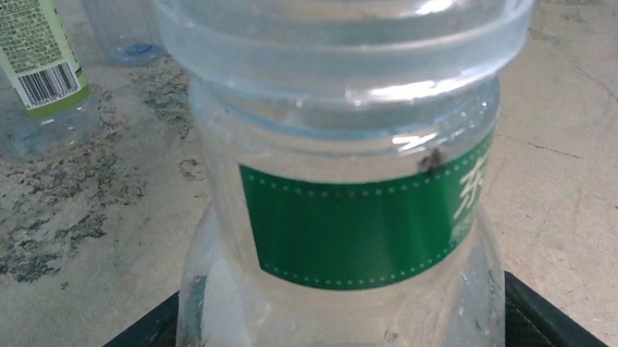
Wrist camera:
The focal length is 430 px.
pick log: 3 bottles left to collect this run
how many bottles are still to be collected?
3 bottles
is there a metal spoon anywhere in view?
No, there's no spoon in view.
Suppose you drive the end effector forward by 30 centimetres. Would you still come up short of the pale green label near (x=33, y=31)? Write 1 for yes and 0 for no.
0
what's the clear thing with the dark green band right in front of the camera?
It's a clear plastic bottle.
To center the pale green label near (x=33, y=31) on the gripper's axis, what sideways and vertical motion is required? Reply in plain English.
Move 16.7 centimetres left and 2.9 centimetres up.
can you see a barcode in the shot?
Yes, there's one.
